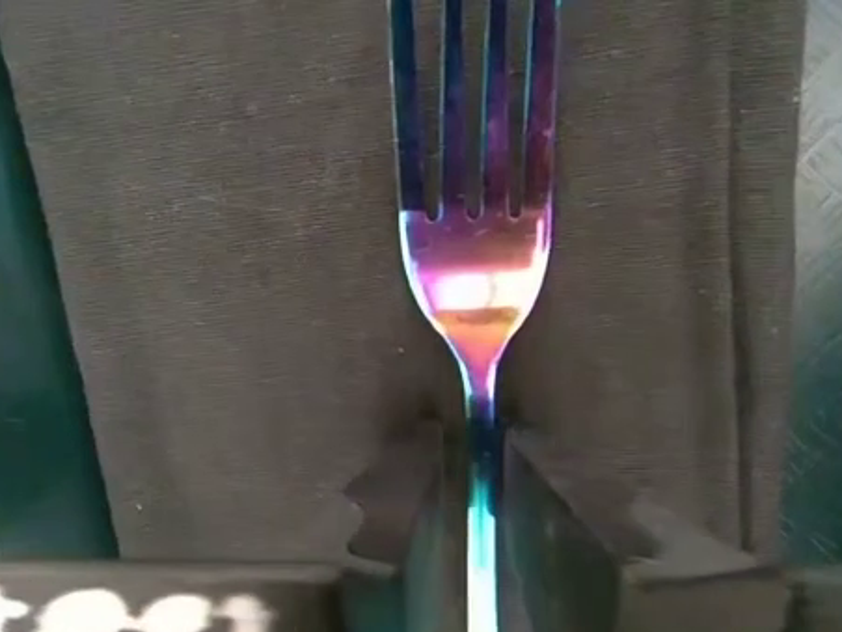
| the fork lateral offset from jaws | 2 mm to the left |
